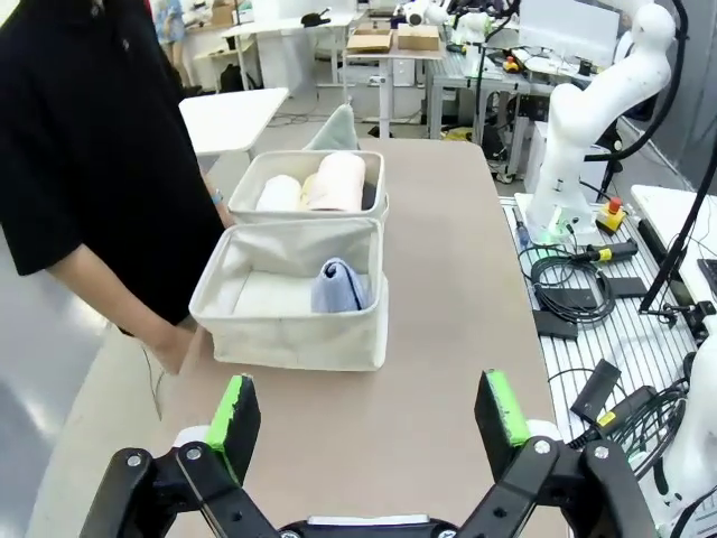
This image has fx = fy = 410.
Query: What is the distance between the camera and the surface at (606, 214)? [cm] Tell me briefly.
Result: The camera is separated from the surface at (606, 214) by 103.2cm.
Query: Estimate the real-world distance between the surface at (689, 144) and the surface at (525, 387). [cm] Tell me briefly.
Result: Measured in 3D, the distance from the surface at (689, 144) to the surface at (525, 387) is 365.5cm.
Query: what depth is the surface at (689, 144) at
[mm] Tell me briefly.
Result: The camera is separated from the surface at (689, 144) by 2614mm.
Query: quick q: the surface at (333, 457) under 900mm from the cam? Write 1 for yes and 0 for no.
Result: 1
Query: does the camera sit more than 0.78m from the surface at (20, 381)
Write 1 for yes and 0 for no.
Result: 1
